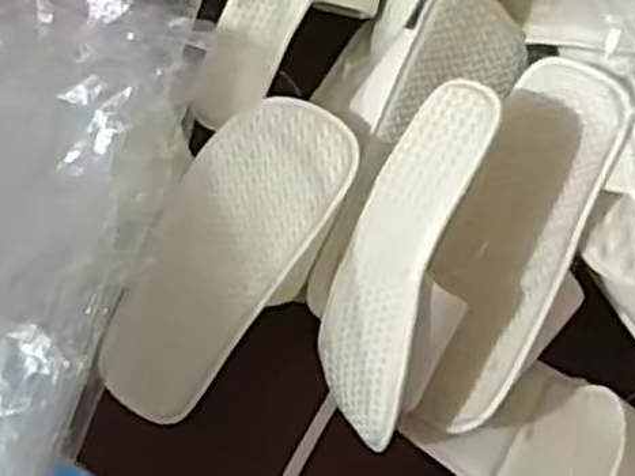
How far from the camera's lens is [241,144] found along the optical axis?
570 millimetres

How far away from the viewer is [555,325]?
1.877 feet

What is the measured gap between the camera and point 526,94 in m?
0.561

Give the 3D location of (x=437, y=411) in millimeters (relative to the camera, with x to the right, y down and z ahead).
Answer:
(74, 108, 558)

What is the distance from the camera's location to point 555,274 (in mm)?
550

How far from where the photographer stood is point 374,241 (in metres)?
0.544

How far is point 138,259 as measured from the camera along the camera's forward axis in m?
0.564

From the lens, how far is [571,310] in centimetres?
57.5

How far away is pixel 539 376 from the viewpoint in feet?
2.035

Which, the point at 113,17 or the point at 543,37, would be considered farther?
the point at 543,37

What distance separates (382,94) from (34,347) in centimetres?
26.8

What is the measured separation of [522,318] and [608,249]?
6.6 cm

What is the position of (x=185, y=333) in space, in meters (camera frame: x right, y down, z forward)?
(-0.084, 0.061, 0.573)

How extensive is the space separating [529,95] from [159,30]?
0.752 ft

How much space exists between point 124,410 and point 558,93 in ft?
1.123

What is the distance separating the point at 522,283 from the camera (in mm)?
555

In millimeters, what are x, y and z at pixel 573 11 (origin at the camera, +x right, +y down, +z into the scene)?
(166, -147, 585)

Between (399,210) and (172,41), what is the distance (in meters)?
0.172

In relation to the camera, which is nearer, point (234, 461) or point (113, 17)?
point (113, 17)

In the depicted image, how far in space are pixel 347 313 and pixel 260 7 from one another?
23.2 centimetres

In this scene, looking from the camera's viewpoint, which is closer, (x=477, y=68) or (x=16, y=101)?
(x=16, y=101)
